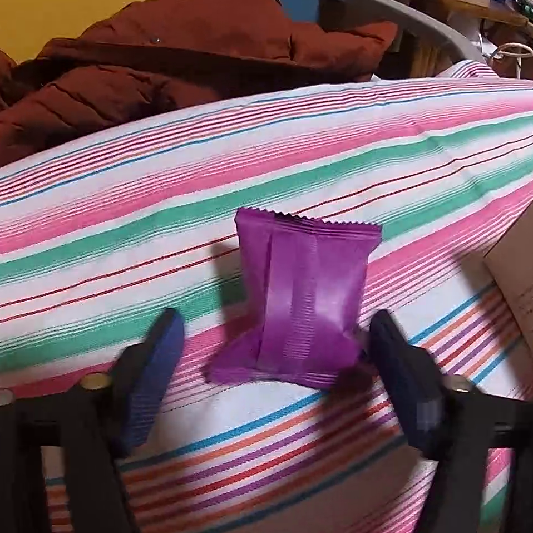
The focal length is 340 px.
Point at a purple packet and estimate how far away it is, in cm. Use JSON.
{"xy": [303, 269], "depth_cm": 10.9}
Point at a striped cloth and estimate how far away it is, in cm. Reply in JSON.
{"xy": [19, 279], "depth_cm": 12.4}
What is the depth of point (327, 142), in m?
0.198
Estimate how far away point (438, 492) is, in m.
0.042
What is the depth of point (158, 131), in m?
0.198
